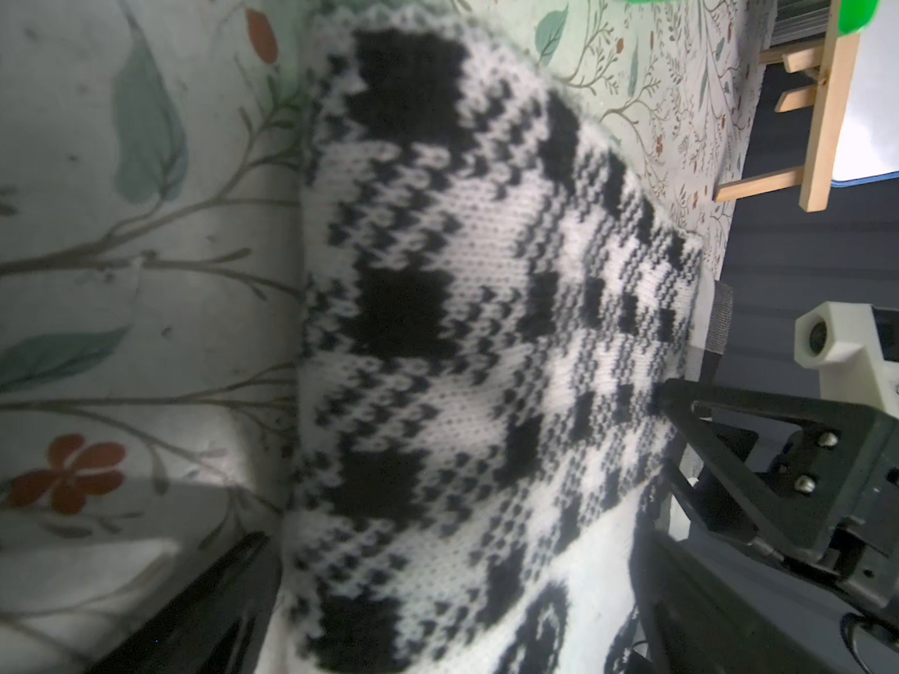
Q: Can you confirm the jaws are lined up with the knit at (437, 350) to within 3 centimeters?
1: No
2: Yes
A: 1: No
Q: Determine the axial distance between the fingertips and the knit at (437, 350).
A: 0.8 centimeters
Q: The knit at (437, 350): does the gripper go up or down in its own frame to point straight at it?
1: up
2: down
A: 1: up
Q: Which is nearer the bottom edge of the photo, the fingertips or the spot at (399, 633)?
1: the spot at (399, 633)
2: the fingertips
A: 1: the spot at (399, 633)
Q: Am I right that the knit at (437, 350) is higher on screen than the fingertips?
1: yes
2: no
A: 1: yes
